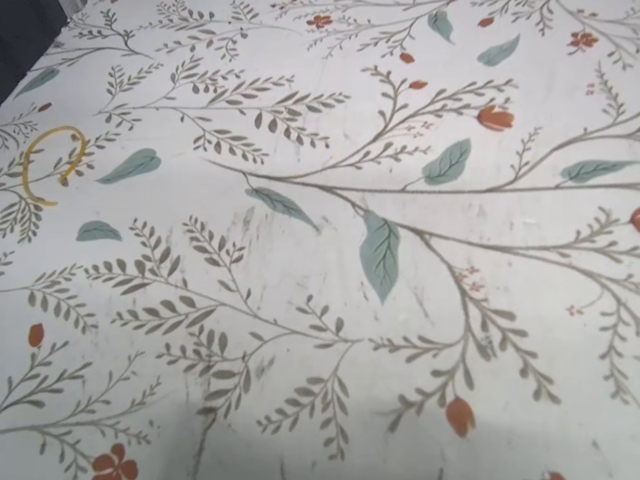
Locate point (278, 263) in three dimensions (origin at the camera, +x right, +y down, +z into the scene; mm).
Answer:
(-17, 9, 171)

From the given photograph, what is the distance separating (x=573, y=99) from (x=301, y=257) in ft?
0.47

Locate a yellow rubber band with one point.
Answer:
(53, 163)

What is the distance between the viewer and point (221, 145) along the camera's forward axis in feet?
0.71

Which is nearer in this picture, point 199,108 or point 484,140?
point 484,140

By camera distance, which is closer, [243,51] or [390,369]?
[390,369]

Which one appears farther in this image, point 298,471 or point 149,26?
point 149,26

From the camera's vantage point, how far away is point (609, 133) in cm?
19.5

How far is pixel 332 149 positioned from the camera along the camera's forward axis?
206 millimetres

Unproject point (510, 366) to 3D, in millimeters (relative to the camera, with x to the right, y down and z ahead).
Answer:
(59, 37, 139)

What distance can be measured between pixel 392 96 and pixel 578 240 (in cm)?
10.7

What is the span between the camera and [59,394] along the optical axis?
0.478 feet

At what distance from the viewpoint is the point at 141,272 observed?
0.572 ft

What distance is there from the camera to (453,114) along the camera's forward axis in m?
0.21

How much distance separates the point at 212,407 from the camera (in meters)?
0.14

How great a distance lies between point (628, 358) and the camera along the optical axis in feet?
0.45

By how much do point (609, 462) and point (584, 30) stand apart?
20.6 cm
